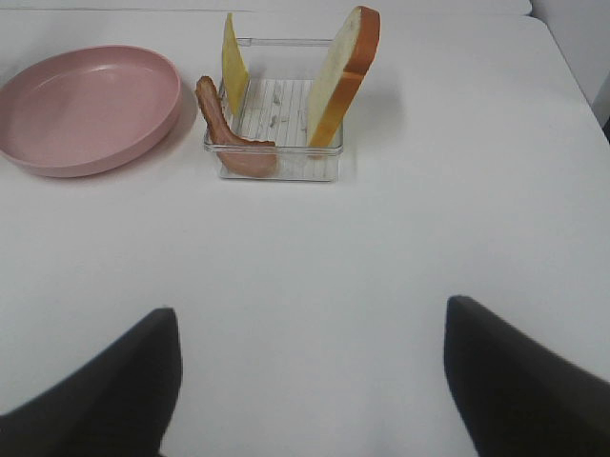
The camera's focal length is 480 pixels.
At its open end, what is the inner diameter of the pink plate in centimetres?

19.6 cm

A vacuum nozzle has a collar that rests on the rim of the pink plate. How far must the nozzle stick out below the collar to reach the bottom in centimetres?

2.3 cm

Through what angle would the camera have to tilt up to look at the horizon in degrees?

53 degrees

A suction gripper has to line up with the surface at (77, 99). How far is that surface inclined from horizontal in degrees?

1 degree

